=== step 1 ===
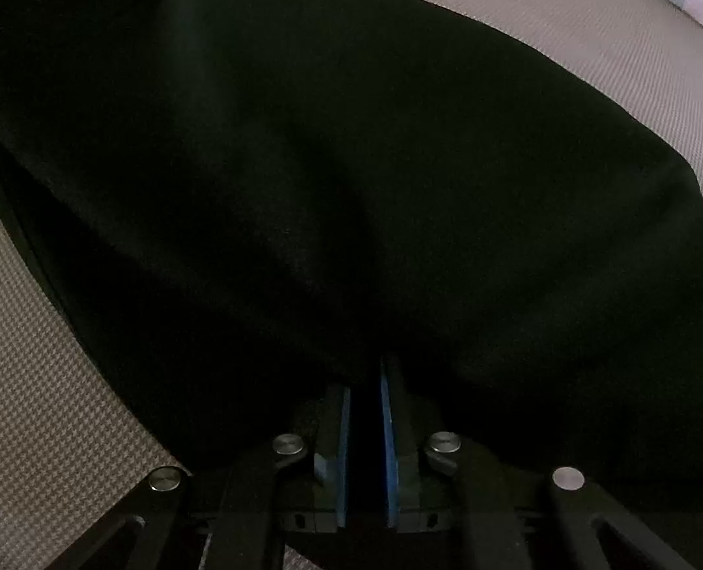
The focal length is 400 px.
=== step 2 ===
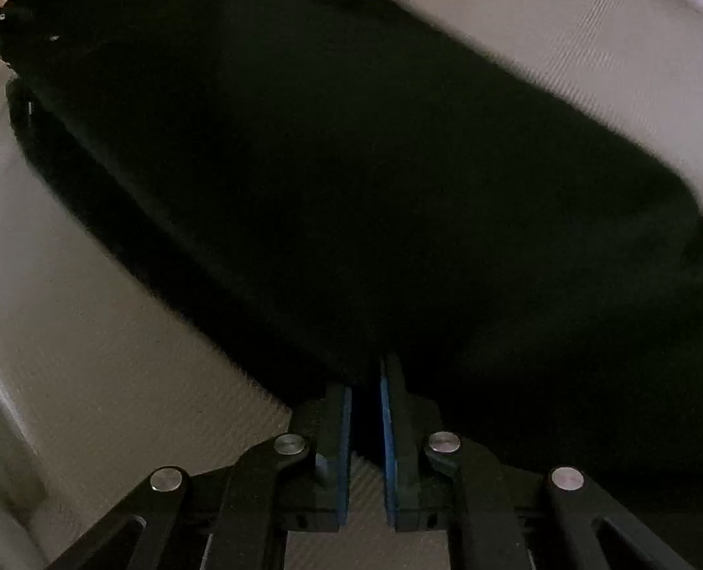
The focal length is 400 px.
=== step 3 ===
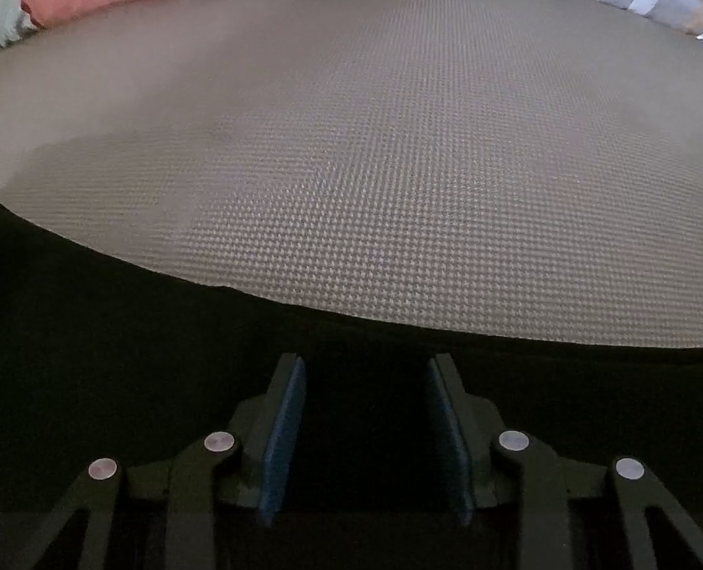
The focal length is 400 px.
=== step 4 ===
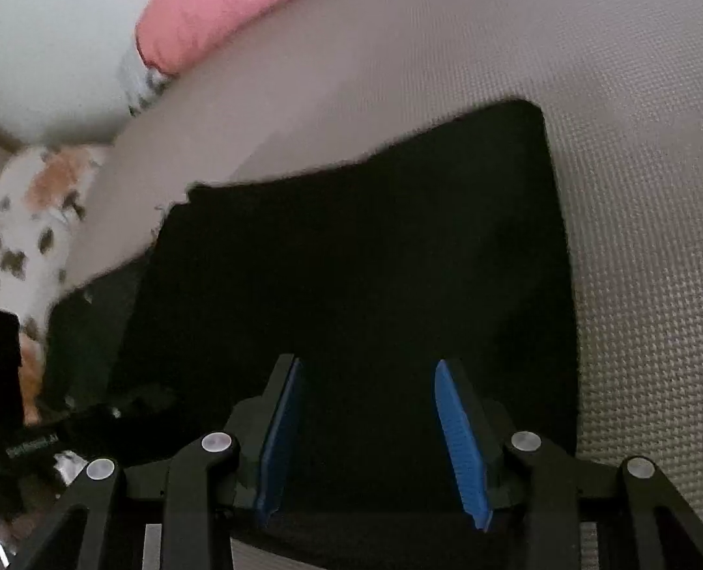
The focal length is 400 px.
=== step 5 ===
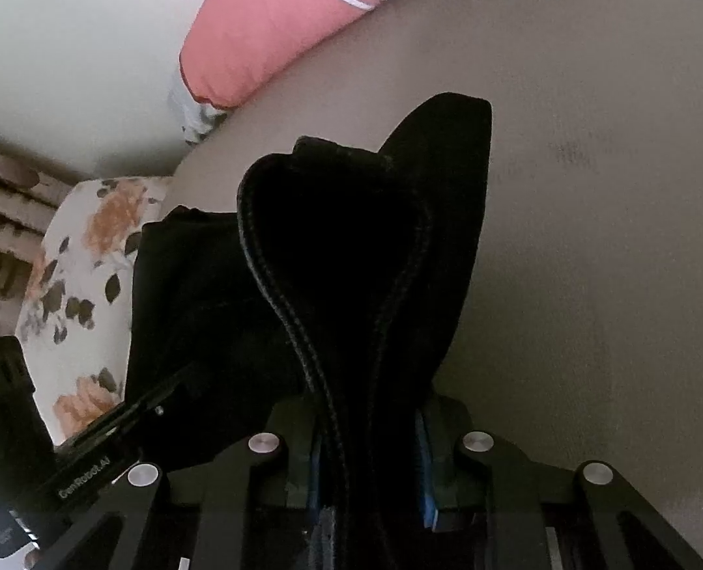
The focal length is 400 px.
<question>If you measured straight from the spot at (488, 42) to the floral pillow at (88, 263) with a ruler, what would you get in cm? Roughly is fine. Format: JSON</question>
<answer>{"value_cm": 77}</answer>
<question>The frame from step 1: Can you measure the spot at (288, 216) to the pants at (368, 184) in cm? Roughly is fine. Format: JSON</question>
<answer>{"value_cm": 3}</answer>
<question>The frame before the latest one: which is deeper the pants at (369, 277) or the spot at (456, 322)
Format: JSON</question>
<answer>{"value": "pants at (369, 277)"}</answer>
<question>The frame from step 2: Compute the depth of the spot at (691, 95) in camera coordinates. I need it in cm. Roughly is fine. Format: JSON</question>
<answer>{"value_cm": 20}</answer>
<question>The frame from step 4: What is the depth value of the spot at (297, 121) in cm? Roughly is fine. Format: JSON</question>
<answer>{"value_cm": 28}</answer>
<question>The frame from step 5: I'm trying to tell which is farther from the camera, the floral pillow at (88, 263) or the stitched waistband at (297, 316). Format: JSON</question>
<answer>{"value": "floral pillow"}</answer>
